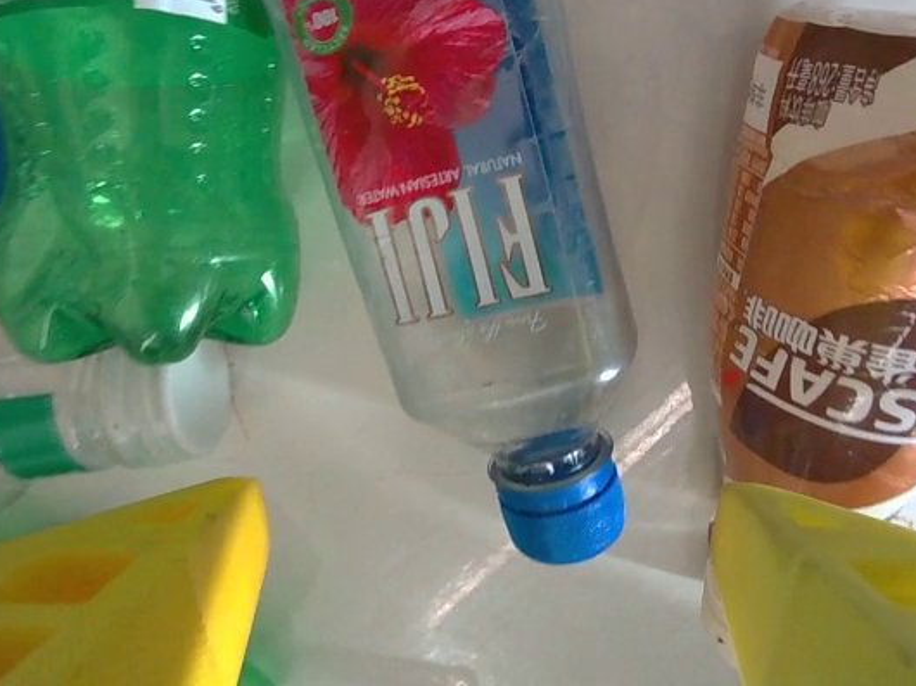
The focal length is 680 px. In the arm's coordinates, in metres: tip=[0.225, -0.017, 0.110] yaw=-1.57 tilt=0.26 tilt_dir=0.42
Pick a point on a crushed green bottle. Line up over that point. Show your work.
Crushed green bottle: pixel (121, 114)
Going straight down, the gripper lands at: (514, 384)
Gap right in the picture ≈ -0.074 m
Gap up in the picture ≈ 0.054 m
Picture right, in the arm's axes = (cos(yaw), sin(yaw)) = (cos(-1.57), sin(-1.57)) = (0.001, -1.000)
Picture up, in the arm's axes = (-sin(yaw), cos(yaw)) = (1.000, 0.001)
Move = gap right × picture right + gap up × picture up = -0.074 × (0.001, -1.000) + 0.054 × (1.000, 0.001) = (0.054, 0.074) m
Target = tip + move = (0.225, -0.017) + (0.054, 0.074) = (0.279, 0.057) m
Length of the move = √(0.054² + 0.074²) = 0.092 m
Lined up already (within 0.02 m)? 0.092 ≥ 0.02, so no
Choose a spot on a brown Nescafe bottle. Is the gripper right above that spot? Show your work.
Brown Nescafe bottle: pixel (866, 325)
Going straight down, the gripper lands at: (514, 384)
Gap right in the picture ≈ 0.064 m
Gap up in the picture ≈ 0.018 m
Picture right, in the arm's axes = (cos(yaw), sin(yaw)) = (cos(-1.57), sin(-1.57)) = (0.001, -1.000)
Picture up, in the arm's axes = (-sin(yaw), cos(yaw)) = (1.000, 0.001)
Move = gap right × picture right + gap up × picture up = 0.064 × (0.001, -1.000) + 0.018 × (1.000, 0.001) = (0.018, -0.064) m
Target = tip + move = (0.225, -0.017) + (0.018, -0.064) = (0.243, -0.081) m
Length of the move = √(0.018² + (-0.064)²) = 0.066 m
Lined up (within 0.02 m)? 0.066 ≥ 0.02, so no
